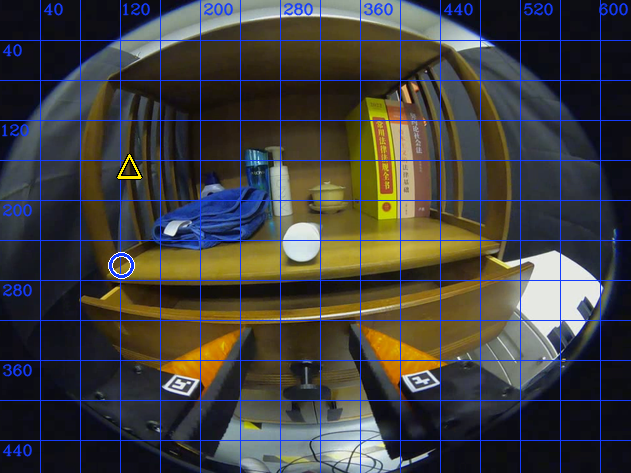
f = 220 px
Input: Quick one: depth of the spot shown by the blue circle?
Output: 241 millimetres.
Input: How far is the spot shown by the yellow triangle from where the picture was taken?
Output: 263 millimetres.
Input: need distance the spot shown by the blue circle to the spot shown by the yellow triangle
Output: 207 millimetres.
